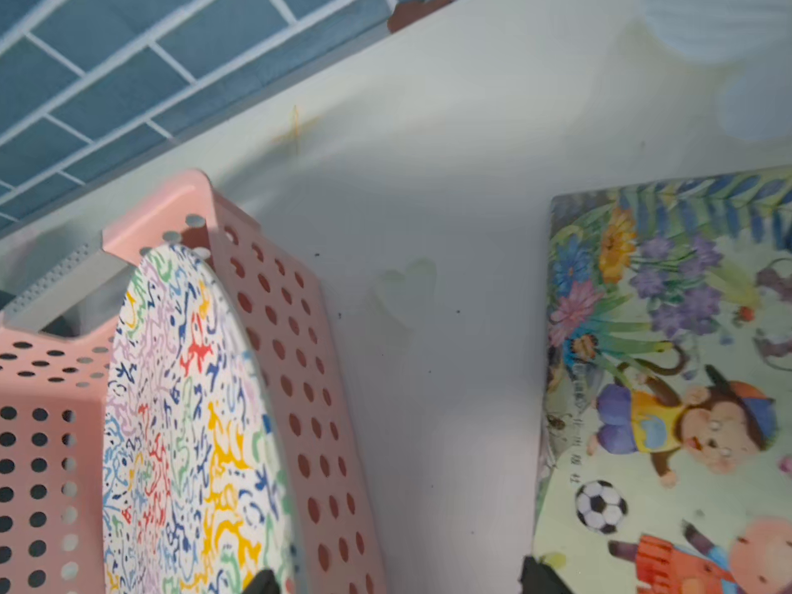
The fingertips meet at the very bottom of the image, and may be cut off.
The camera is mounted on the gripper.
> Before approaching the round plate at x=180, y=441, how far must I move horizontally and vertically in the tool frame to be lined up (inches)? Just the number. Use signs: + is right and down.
[-3.4, 0.9]
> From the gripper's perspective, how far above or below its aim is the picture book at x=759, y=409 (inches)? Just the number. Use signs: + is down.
-0.2
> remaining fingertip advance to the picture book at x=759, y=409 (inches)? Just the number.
2.2
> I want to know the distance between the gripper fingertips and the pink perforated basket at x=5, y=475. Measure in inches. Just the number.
10.6
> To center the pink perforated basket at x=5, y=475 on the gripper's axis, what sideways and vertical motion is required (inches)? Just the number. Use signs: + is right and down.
[-8.9, 3.3]
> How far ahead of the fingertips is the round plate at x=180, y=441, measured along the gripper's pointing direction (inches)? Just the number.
2.9
